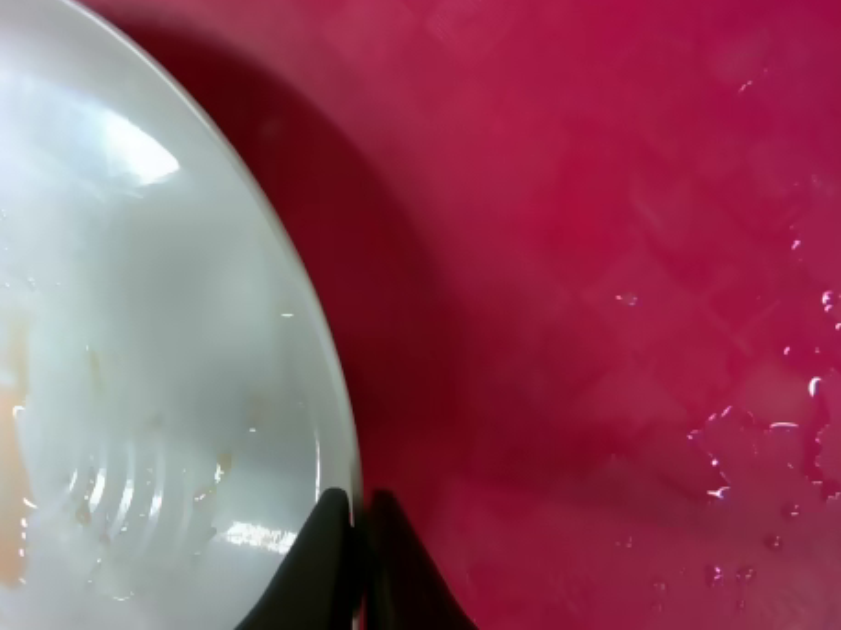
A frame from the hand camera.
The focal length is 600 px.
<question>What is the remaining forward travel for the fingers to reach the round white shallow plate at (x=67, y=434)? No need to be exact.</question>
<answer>Around 3 centimeters.</answer>
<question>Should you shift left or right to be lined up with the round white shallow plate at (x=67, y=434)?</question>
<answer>Left.</answer>
